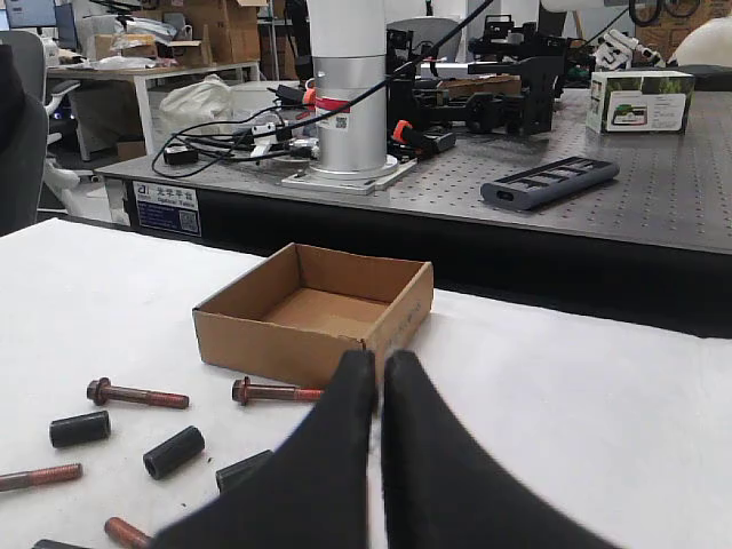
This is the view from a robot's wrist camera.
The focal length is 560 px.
Work out which of point <96, 440> and point <424, 204> is closer to the camera.
=> point <96, 440>
Work out which of point <658, 519> and point <582, 110> is closer to the camera.
=> point <658, 519>
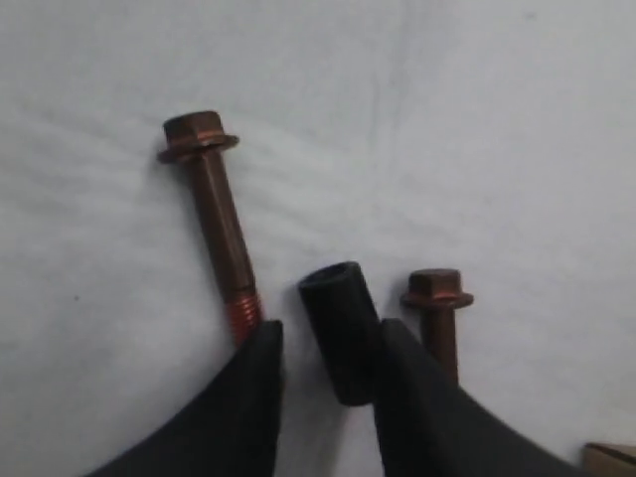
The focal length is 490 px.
Work out which of point <353, 133> and point <98, 227> is closer to the camera.
=> point <98, 227>
